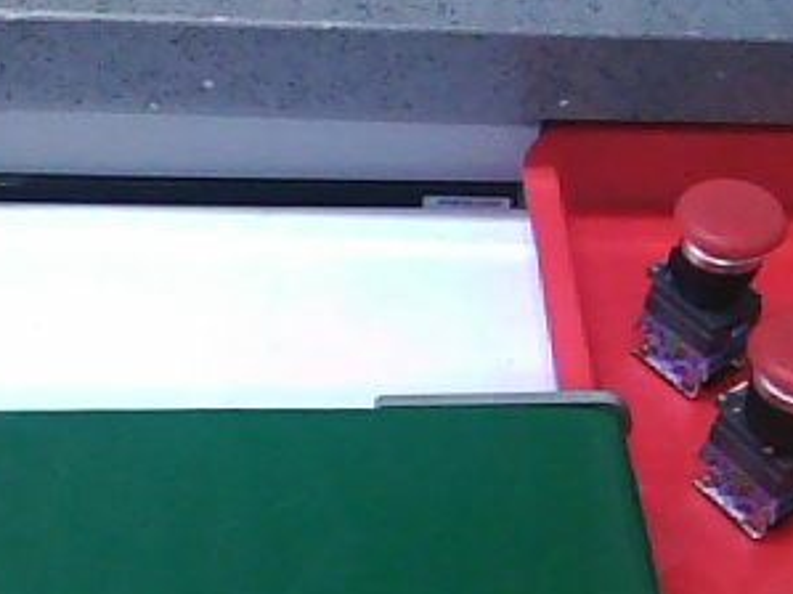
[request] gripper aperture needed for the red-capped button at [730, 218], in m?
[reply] 0.036m
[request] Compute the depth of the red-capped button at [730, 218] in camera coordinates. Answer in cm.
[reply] 44.5cm
